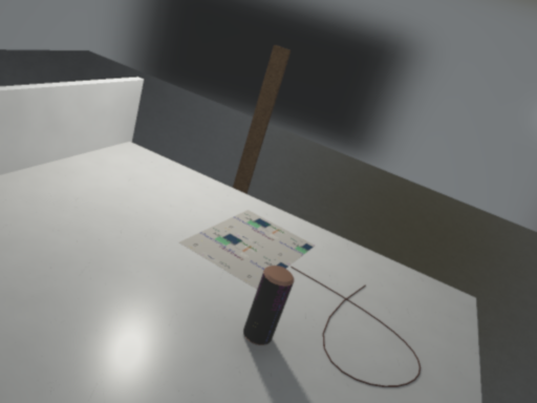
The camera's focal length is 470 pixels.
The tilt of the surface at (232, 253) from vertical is 90°.
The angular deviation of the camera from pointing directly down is 67°.
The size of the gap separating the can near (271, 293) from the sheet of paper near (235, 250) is 11.1 cm.
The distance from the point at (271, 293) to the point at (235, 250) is 31.9 cm.
